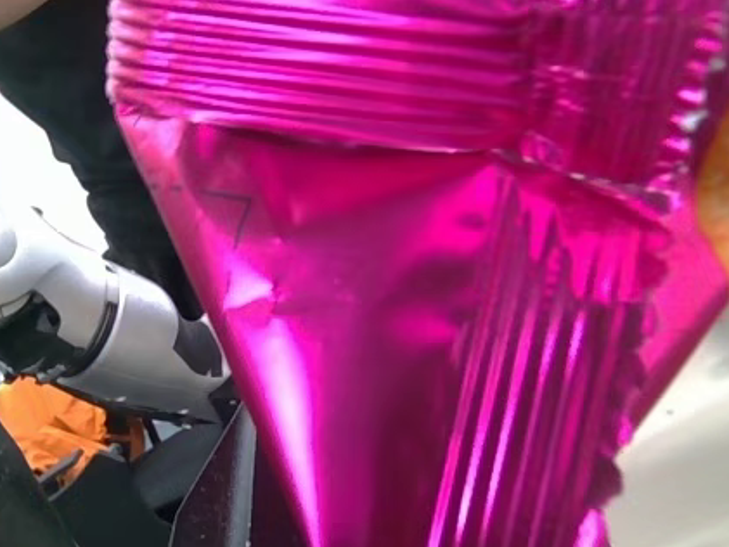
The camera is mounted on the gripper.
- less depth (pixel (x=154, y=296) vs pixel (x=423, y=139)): pixel (x=423, y=139)
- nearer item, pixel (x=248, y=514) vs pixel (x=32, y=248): pixel (x=248, y=514)
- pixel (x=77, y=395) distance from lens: 31cm
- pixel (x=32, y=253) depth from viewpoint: 27cm
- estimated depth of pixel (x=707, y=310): 5cm
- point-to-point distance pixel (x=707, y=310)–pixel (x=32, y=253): 27cm
